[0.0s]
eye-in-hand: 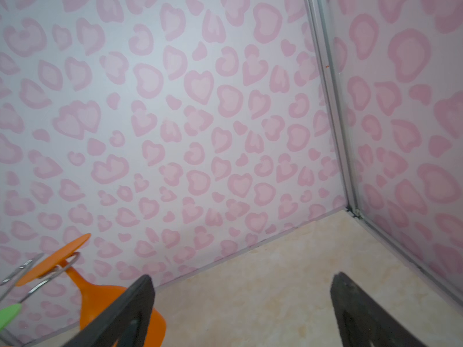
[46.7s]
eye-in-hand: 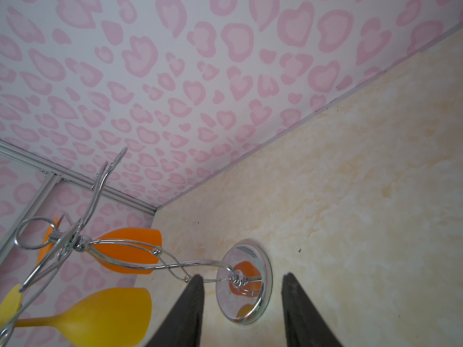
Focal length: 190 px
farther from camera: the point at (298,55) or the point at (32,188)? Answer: The point at (32,188)
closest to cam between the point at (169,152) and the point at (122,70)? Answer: The point at (122,70)
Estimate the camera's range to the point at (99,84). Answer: Roughly 52.3 cm
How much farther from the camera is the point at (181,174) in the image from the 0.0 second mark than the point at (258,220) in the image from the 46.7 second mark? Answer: 7.1 cm
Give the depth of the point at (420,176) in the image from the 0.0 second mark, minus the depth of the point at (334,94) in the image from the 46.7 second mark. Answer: -13.8 cm
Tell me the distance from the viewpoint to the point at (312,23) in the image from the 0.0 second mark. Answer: Roughly 43.4 cm
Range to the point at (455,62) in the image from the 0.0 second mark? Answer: Roughly 23.8 cm
